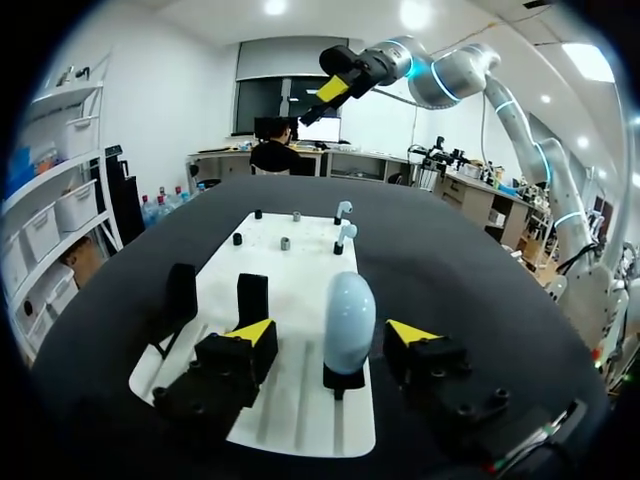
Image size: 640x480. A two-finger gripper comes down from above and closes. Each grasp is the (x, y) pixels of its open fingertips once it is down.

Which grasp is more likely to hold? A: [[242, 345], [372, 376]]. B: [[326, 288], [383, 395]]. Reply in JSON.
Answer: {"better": "B", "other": "slips"}

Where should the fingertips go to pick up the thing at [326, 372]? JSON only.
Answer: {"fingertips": [[300, 339], [385, 342]]}

